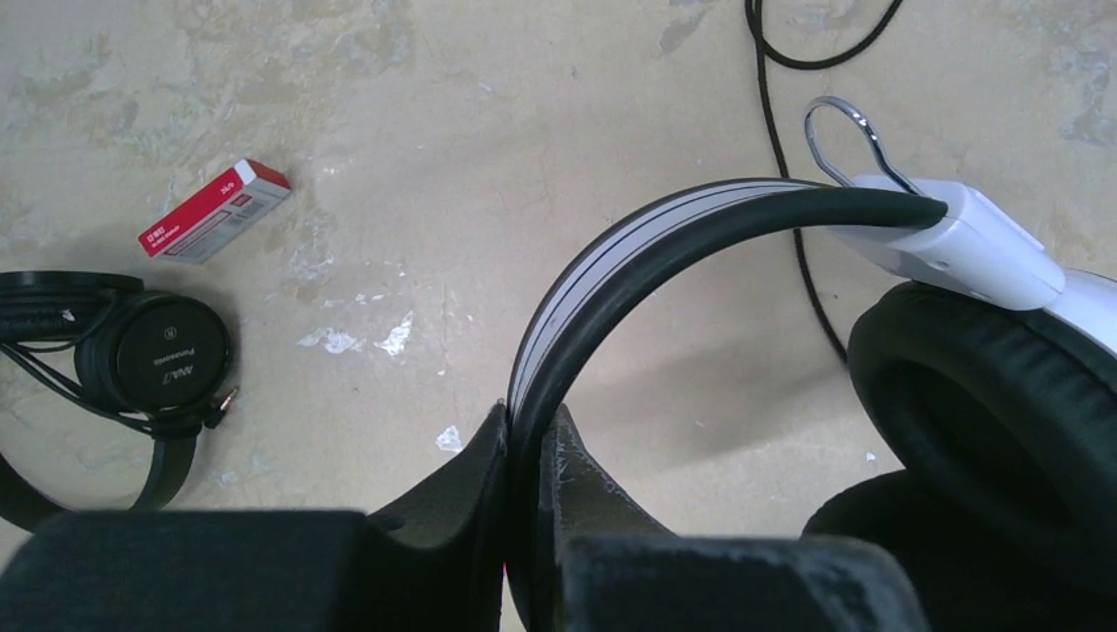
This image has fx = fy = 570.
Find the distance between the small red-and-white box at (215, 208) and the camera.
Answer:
It's roughly 30.7 centimeters from the lens.
